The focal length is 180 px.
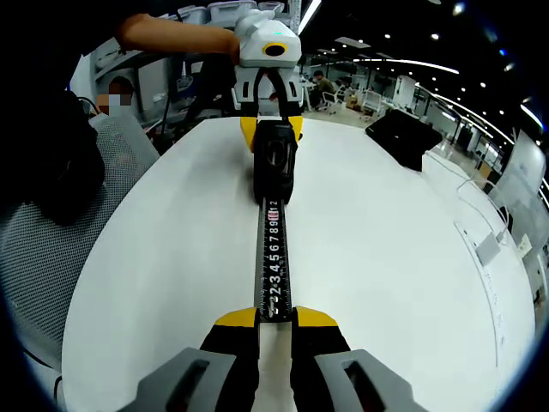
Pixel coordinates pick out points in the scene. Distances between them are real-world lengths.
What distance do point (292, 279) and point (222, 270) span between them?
63 mm

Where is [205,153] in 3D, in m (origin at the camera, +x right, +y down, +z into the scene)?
(-0.138, -0.125, 0.317)

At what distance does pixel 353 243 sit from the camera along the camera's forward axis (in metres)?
0.183

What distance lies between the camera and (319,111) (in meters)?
3.568

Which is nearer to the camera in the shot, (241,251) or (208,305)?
(208,305)

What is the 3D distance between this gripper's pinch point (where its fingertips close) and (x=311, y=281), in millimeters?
38

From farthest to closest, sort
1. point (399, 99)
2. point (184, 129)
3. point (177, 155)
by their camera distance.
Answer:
point (399, 99), point (184, 129), point (177, 155)

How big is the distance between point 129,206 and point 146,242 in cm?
9.2

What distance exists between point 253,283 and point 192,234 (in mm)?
85

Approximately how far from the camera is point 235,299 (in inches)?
5.33

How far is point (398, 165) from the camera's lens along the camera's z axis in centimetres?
34.8

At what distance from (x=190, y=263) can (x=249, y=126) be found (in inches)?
6.95

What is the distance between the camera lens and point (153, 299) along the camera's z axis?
122mm

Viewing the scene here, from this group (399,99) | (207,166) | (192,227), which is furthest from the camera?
(399,99)

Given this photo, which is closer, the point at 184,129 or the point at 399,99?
the point at 184,129

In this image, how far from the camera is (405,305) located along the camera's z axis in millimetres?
131

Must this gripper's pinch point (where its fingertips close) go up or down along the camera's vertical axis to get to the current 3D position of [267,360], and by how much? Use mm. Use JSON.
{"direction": "down", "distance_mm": 41}

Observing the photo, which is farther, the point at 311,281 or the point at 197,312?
the point at 311,281

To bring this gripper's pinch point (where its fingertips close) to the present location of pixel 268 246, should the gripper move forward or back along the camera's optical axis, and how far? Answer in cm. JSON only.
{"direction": "forward", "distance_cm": 3.1}

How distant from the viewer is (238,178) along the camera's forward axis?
25.7 cm

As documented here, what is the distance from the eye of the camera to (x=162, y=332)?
0.342ft

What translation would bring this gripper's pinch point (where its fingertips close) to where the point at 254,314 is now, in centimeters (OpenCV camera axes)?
(-1.6, -0.9, -3.7)

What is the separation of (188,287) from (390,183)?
13.54 inches

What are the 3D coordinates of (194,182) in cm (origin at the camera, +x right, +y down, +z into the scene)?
(-12.2, -5.3, 24.6)

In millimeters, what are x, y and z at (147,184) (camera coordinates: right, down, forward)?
(-215, -56, 242)

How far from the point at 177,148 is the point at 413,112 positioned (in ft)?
19.555

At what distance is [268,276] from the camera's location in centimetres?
13.6
